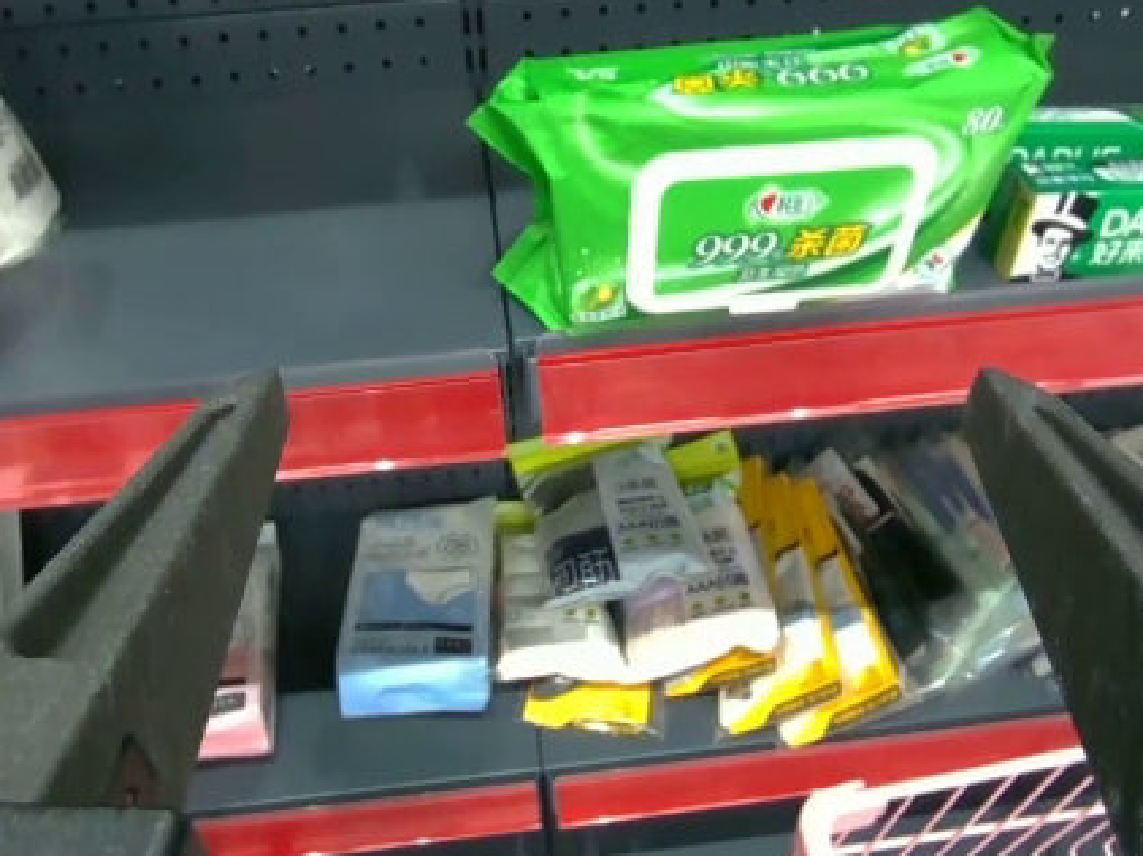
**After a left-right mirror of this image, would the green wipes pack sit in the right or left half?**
left

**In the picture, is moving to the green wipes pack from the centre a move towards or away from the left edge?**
away from

